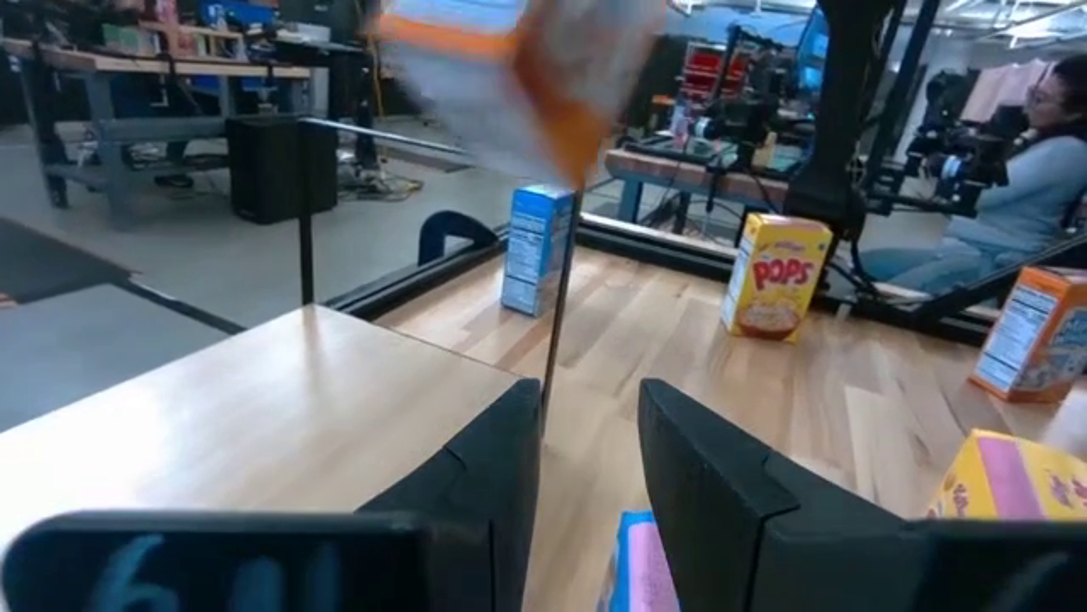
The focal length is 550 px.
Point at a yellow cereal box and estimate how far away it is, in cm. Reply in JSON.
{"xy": [787, 243], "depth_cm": 53.8}
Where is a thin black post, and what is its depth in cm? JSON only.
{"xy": [574, 215], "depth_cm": 31.5}
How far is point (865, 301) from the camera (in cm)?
67.3
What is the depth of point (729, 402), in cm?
45.5
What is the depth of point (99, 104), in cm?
292.9
